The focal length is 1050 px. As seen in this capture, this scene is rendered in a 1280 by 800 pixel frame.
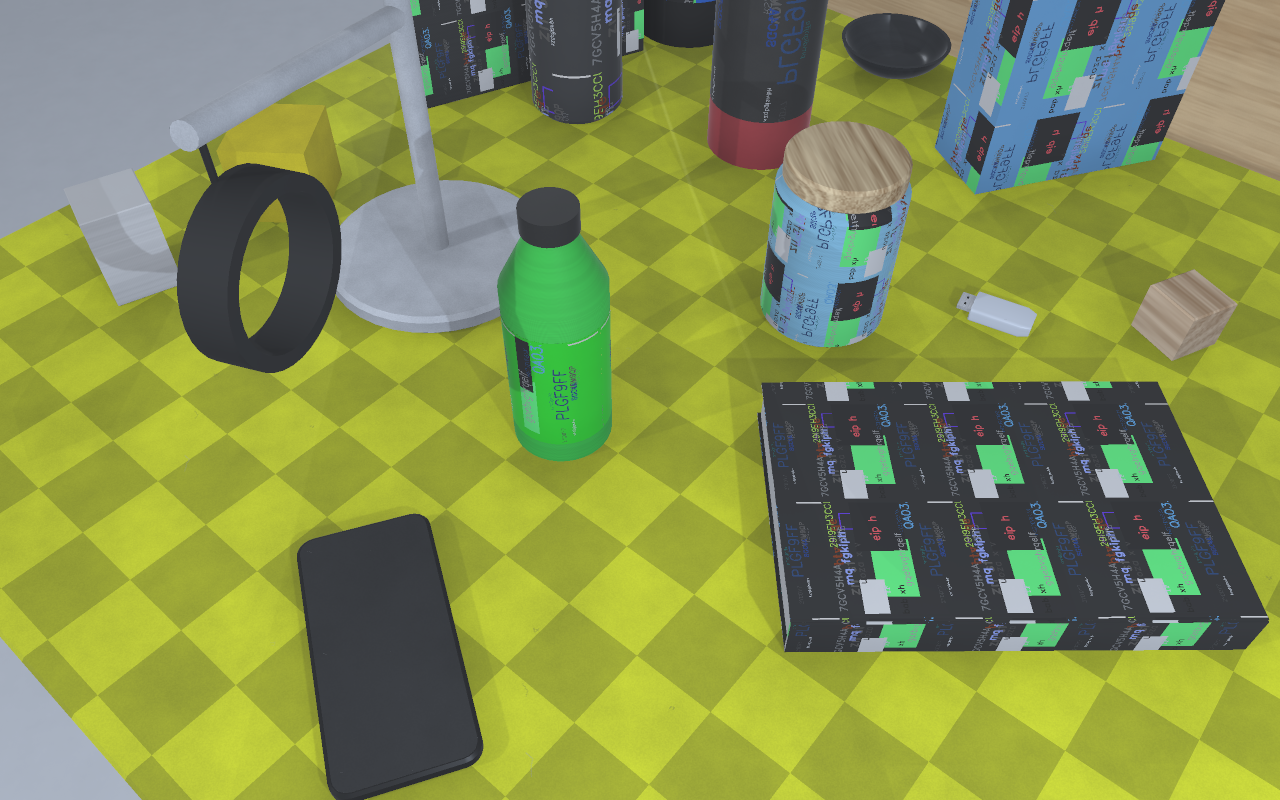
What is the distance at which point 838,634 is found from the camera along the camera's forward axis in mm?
496

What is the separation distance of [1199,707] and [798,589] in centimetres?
19.5

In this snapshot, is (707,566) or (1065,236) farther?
(1065,236)

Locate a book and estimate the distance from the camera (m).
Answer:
(994, 520), 0.529 m

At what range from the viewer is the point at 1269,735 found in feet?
1.58

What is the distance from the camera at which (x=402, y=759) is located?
463mm

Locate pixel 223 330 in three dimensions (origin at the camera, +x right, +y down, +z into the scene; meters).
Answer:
(-0.176, -0.029, 0.442)

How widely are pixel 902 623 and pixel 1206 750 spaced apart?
147 mm

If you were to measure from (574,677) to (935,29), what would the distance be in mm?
641

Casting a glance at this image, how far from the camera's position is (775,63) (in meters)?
0.71

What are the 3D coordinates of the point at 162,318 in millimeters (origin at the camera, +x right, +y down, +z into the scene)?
(-303, -52, 662)

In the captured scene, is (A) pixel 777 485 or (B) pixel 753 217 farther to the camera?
(B) pixel 753 217

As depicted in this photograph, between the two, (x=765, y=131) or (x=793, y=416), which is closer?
(x=793, y=416)

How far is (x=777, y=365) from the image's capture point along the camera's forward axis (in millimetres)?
639

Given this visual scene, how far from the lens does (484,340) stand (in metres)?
0.65

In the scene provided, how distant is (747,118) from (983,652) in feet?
1.35

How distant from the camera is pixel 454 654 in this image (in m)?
0.50

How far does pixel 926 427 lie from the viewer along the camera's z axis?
57.1cm
